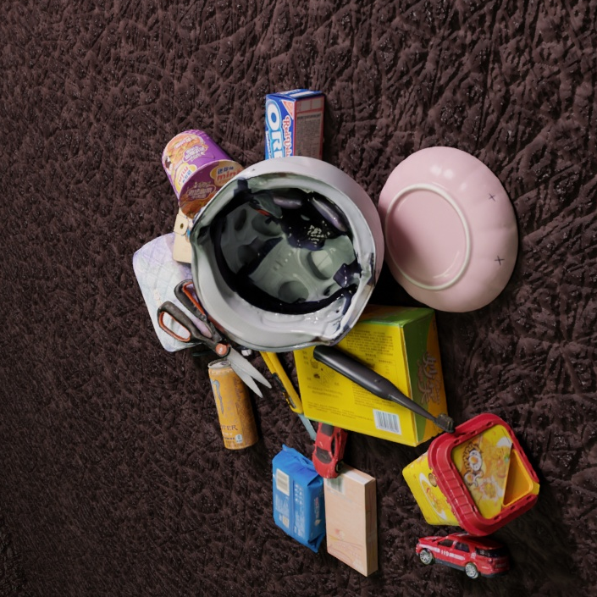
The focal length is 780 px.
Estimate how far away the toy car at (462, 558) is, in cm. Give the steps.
Endpoints: (415, 547), (510, 562)
Actual size ~ 12.0 cm
Size in the image = sqrt((510 - 415)**2 + (562 - 547)**2) = 96 px
Distance = focal length * actual size / size in the image = 780 * 12.0 / 96 = 97.5 cm
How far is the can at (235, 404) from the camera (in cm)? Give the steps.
Endpoints: (223, 359), (243, 449)
Actual size ~ 15.2 cm
Size in the image = sqrt((243 - 223)**2 + (449 - 359)**2) = 92 px
Distance = focal length * actual size / size in the image = 780 * 15.2 / 92 = 128.9 cm
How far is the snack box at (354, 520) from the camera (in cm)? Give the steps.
Endpoints: (349, 466), (353, 568)
Actual size ~ 15.1 cm
Size in the image = sqrt((353 - 349)**2 + (568 - 466)**2) = 102 px
Distance = focal length * actual size / size in the image = 780 * 15.1 / 102 = 115.5 cm
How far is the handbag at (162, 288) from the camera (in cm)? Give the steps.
Endpoints: (151, 240), (189, 347)
Actual size ~ 19.4 cm
Size in the image = sqrt((189 - 151)**2 + (347 - 240)**2) = 114 px
Distance = focal length * actual size / size in the image = 780 * 19.4 / 114 = 132.7 cm
